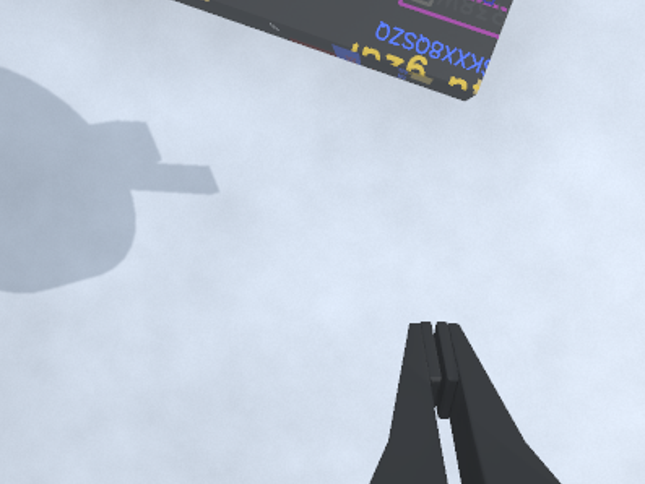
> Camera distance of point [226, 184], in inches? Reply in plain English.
I'd say 9.9 inches.
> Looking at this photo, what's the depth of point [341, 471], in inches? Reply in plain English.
10.4 inches, roughly.
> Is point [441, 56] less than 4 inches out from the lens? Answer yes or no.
No.
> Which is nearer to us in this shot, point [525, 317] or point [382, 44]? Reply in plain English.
Point [382, 44] is closer.
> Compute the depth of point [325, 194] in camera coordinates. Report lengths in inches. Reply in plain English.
The camera is 9.8 inches from point [325, 194].
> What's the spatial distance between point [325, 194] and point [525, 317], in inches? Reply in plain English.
Approximately 3.6 inches.
